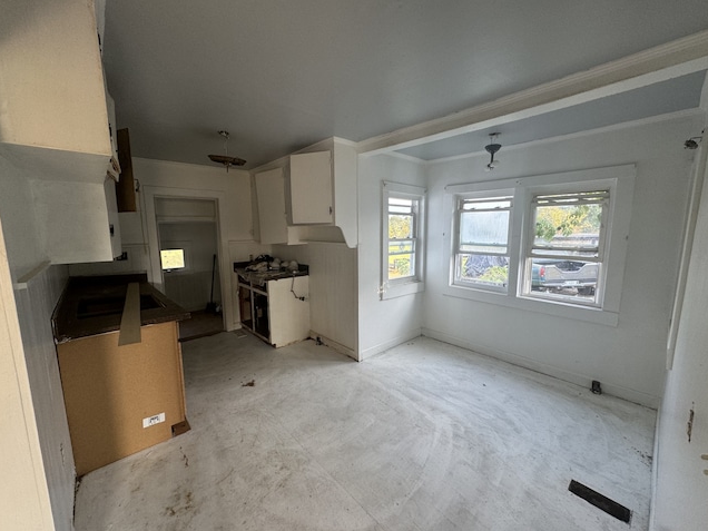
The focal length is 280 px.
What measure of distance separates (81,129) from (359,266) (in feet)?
7.90

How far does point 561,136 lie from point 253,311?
13.1 ft

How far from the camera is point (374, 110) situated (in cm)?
213

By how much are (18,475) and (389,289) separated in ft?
9.77

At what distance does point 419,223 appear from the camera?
3.72 m

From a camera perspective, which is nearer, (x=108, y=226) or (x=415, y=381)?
(x=108, y=226)

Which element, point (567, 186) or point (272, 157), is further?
point (272, 157)

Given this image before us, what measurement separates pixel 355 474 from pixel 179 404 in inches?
53.4

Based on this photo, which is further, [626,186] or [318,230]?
[318,230]

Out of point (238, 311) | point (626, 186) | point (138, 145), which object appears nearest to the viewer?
point (626, 186)

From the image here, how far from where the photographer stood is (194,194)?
373cm

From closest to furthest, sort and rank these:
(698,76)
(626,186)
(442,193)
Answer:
(698,76), (626,186), (442,193)

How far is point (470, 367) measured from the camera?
300 cm

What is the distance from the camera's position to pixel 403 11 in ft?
3.73

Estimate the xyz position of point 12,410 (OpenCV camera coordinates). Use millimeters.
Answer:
(-927, 393, 755)

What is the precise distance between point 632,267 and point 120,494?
396 centimetres

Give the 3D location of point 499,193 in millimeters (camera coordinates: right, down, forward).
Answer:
(1628, -810, 3126)

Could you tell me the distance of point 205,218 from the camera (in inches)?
189

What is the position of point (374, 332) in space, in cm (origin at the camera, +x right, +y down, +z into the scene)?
(24, 80, 333)

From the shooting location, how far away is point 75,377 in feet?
5.42

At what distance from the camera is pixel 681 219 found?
2066mm

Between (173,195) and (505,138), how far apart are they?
390 centimetres

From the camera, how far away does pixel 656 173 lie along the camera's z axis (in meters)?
2.20
